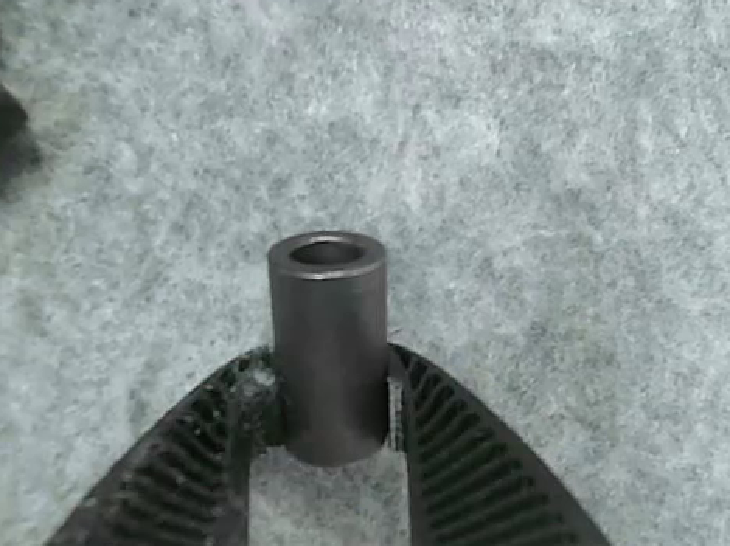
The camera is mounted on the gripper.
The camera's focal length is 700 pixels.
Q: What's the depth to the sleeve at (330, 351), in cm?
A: 10.9 cm
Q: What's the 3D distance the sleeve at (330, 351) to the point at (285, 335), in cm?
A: 0.8 cm
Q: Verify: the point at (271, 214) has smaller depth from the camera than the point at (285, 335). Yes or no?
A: no
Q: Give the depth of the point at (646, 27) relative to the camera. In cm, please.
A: 16.3 cm
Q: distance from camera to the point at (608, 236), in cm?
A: 16.0 cm
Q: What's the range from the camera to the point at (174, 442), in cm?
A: 10.0 cm
